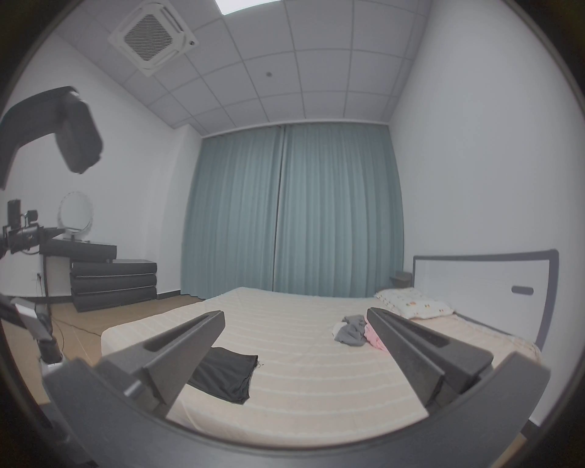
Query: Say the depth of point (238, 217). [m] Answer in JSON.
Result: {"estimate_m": 2.20}
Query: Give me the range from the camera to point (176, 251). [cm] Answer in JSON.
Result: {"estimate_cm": 222}
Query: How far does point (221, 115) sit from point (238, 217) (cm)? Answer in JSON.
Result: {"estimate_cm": 172}
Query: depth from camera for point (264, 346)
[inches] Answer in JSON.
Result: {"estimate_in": 25}
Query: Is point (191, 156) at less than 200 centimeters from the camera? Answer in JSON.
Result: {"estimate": false}
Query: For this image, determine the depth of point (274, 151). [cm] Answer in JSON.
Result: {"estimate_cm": 222}
